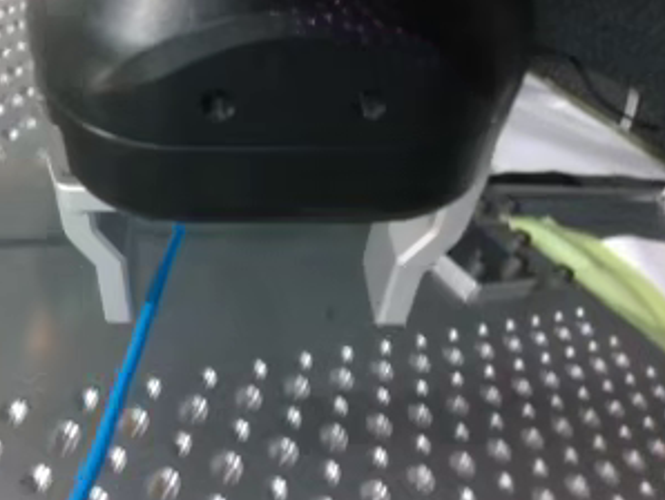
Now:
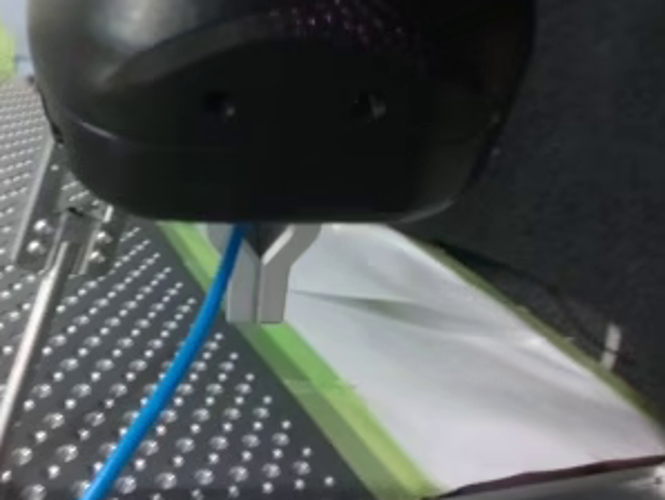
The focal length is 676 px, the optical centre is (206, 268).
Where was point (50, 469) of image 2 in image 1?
hidden
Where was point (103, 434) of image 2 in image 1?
hidden
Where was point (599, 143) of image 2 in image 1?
out of view
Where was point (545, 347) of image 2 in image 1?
[570, 109]
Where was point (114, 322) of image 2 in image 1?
hidden
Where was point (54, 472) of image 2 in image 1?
hidden
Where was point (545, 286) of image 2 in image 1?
[571, 61]
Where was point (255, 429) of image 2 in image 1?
hidden
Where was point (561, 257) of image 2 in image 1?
[587, 30]
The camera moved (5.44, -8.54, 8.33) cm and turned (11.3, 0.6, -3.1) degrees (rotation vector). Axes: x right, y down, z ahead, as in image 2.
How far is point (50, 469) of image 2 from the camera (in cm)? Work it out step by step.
Same point in image 1: hidden, so can't triangulate
Depth by eye ≈ 27.8 cm
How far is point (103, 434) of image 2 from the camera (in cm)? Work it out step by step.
Same point in image 1: hidden, so can't triangulate
Depth by eye ≈ 30.7 cm
